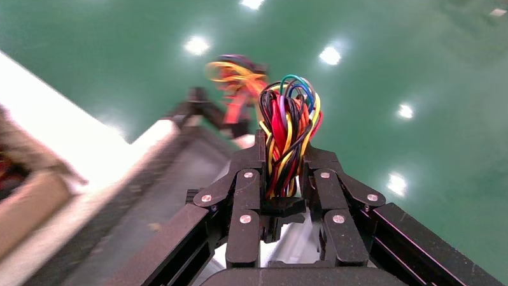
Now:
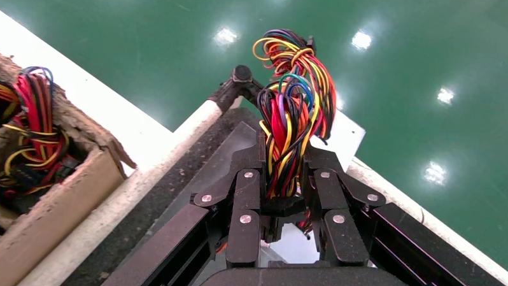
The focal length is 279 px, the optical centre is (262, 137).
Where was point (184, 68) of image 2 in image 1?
[152, 78]
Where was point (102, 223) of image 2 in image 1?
[44, 244]
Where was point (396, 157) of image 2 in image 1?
[357, 170]
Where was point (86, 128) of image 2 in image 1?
[29, 149]
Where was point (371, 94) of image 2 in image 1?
[335, 109]
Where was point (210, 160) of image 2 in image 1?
[166, 177]
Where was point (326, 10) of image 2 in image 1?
[295, 27]
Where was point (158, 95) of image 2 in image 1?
[123, 105]
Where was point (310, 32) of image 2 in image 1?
[278, 47]
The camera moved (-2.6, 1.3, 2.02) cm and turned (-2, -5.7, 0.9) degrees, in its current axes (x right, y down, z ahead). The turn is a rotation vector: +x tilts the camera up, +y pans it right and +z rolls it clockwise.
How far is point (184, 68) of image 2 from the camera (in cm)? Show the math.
Same point in image 1: (152, 78)
Lens distortion: small
With the camera's turn undone = (152, 78) rotated by (2, 5.7, -0.9) degrees = (181, 71)
Parallax in x = 181 - 184 = -3 px, too small to triangulate
Depth ~ 145.8 cm
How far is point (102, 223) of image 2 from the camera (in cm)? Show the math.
Same point in image 1: (44, 244)
Lens distortion: small
With the camera's turn undone = (44, 244) rotated by (2, 5.7, -0.9) degrees = (89, 229)
Parallax in x = 89 - 102 = -13 px
Pixels from centre = 89 - 262 = -173 px
Depth = (focal length * move right - pixels from centre * move ahead) / parallax = (279 * (-2.6) - (-173) * 2.02) / (-13) = (-725.4 - (-349.46)) / (-13) = -375.94 / (-13) = 28.9 cm
